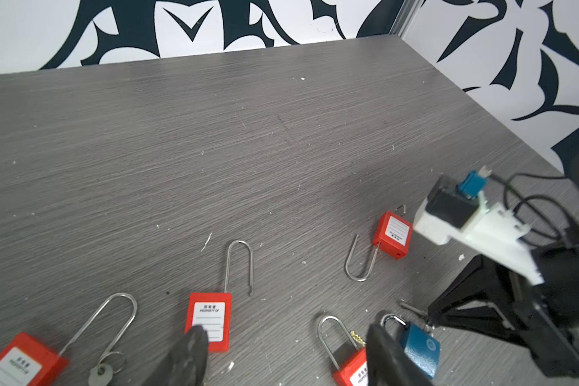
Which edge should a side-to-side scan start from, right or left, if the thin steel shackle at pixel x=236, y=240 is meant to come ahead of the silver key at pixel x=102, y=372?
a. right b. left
a
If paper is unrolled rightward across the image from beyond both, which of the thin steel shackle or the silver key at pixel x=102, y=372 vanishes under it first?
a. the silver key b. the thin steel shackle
a
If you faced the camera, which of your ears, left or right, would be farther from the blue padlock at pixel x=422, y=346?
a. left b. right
b
